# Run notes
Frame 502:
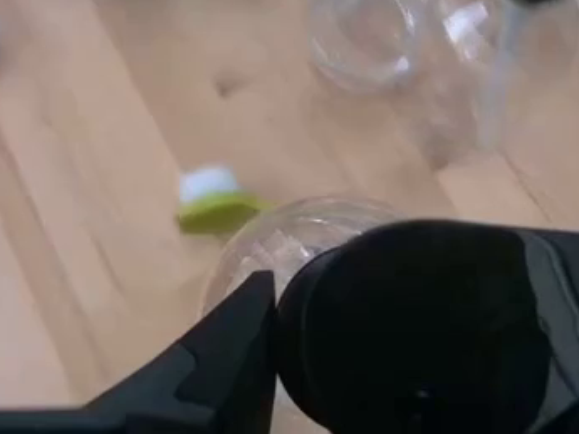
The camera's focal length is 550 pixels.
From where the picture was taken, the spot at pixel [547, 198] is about 342 mm away.
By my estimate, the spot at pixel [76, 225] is 359 mm from the camera.
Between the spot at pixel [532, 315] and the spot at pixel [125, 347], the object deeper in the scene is the spot at pixel [125, 347].
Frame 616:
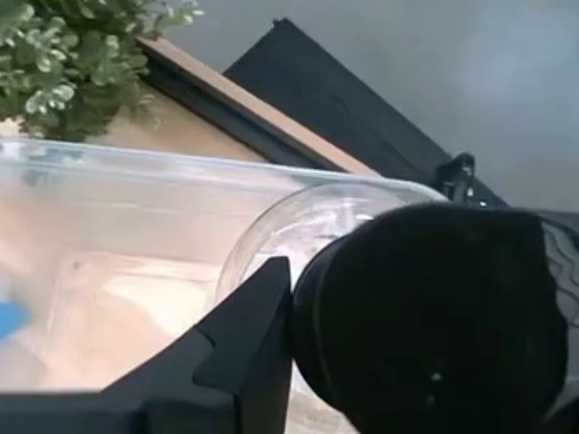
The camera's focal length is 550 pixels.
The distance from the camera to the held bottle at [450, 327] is 62 mm.
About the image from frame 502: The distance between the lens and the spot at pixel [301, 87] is 366 mm.
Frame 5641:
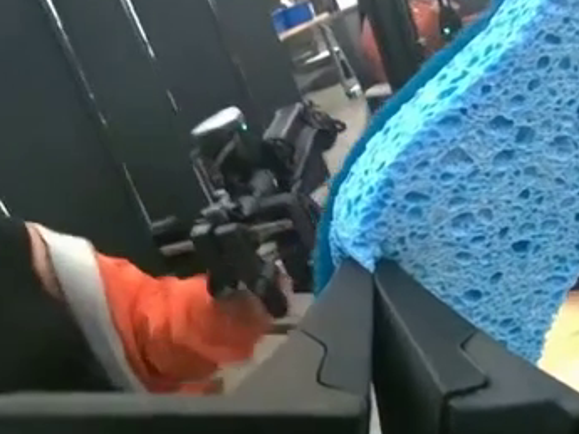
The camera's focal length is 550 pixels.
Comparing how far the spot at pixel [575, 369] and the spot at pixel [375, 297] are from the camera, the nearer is the spot at pixel [375, 297].
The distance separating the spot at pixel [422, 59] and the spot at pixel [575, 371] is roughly 323 mm.
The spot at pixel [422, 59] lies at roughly 533 mm from the camera.
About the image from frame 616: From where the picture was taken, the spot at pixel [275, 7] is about 1421 mm away.
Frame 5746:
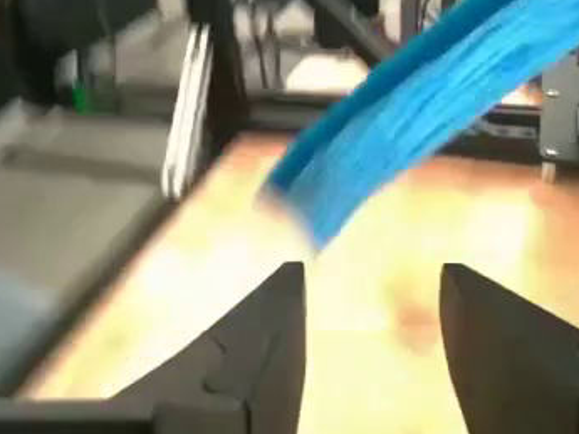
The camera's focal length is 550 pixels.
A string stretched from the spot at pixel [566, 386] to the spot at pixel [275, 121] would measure 502 mm.
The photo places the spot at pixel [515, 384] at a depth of 73 mm.
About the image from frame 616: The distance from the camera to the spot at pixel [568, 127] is 1367 mm.
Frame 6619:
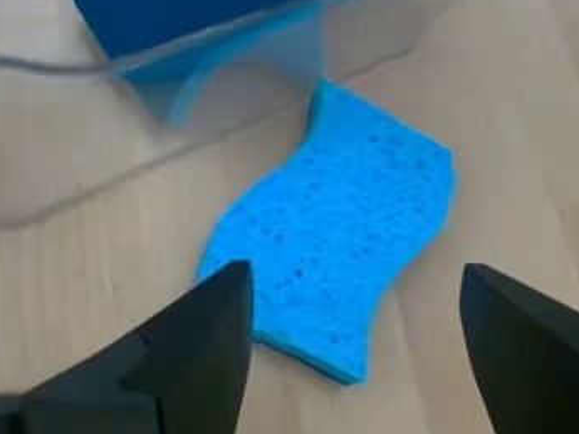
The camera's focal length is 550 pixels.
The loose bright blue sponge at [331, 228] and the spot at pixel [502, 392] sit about 108 mm from each other.
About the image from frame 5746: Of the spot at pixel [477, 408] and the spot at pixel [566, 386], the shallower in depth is the spot at pixel [566, 386].
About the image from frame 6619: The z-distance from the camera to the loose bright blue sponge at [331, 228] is 194 mm.
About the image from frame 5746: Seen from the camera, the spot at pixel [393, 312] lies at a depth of 358 mm.
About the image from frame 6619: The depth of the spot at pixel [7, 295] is 176 mm.
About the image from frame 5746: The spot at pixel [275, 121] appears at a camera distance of 547 mm.
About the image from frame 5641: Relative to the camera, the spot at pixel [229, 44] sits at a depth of 2831 mm.
